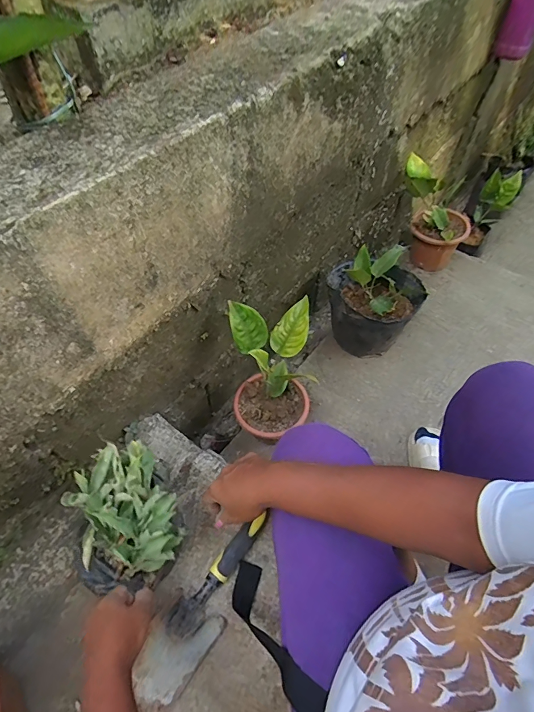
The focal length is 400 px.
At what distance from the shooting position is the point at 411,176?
3.354 feet

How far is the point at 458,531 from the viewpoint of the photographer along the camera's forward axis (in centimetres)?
32.4

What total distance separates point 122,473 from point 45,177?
34.0 cm

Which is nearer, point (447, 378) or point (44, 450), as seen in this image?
point (44, 450)

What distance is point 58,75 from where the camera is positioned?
46.6 centimetres

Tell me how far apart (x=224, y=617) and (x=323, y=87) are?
0.758m

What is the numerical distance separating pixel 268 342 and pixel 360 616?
426 millimetres

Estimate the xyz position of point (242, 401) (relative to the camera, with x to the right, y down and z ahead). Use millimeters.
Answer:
(-49, 91, 793)

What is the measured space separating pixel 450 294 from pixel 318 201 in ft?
1.670

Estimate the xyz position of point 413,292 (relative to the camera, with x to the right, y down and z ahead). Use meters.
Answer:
(0.338, -0.146, 0.919)

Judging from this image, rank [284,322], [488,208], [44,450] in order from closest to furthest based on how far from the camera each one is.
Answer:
[44,450]
[284,322]
[488,208]

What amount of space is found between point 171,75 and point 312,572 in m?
0.651

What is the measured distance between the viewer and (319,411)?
89.8 cm

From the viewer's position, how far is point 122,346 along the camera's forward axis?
54.4 centimetres

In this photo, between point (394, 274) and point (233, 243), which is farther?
point (394, 274)

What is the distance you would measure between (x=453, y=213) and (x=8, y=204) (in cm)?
105.1

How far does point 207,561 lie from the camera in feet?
1.815

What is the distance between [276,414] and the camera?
780 mm

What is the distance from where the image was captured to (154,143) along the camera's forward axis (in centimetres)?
44.0

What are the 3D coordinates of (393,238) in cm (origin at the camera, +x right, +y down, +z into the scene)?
(41.2, -38.3, 129.0)

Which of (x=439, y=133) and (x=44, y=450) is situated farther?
(x=439, y=133)

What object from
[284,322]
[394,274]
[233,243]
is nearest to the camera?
[233,243]

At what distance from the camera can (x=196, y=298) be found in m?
0.620
